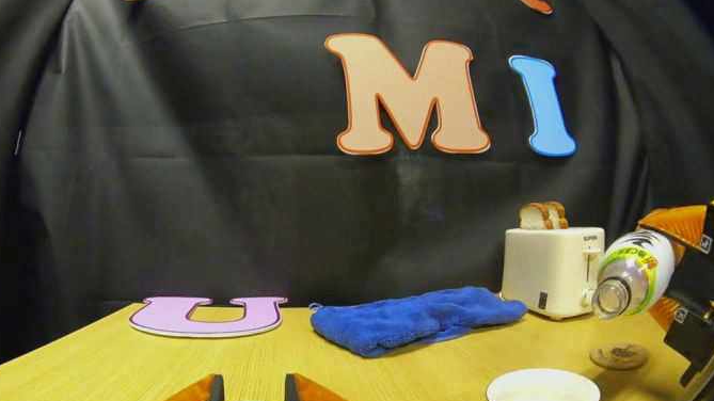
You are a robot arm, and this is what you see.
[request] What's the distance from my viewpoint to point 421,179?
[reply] The depth is 775 mm.
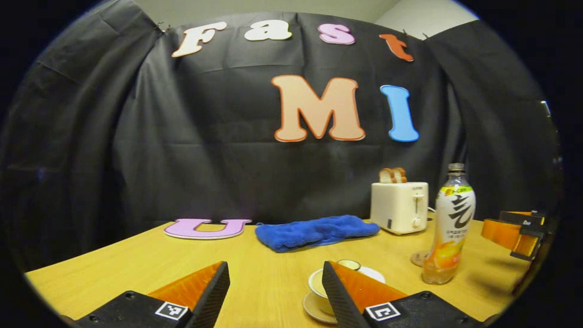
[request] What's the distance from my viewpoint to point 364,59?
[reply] The depth is 807 mm.
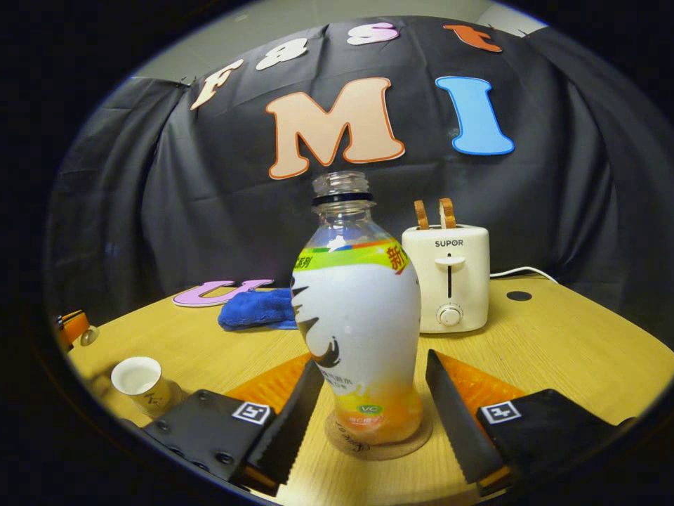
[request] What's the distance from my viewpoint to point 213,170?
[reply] The depth is 742 mm.
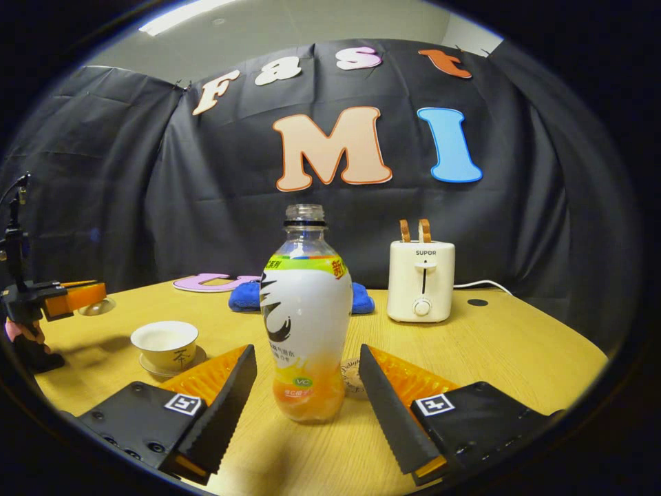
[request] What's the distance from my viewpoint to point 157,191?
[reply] The depth is 832 mm.
